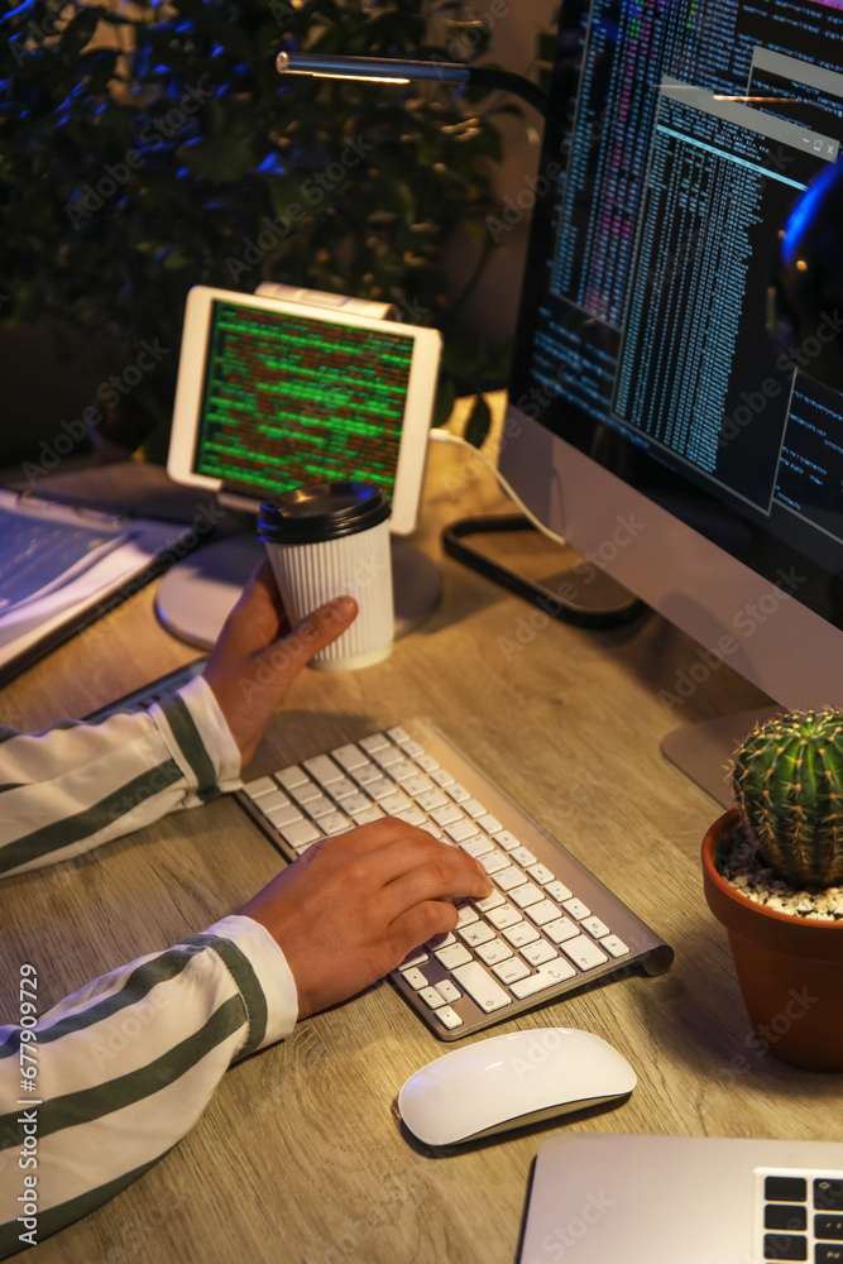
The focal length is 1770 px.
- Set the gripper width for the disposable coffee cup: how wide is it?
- 6.9 cm
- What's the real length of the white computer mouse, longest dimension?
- 10.4 cm
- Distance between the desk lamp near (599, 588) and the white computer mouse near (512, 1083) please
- 44.4 cm
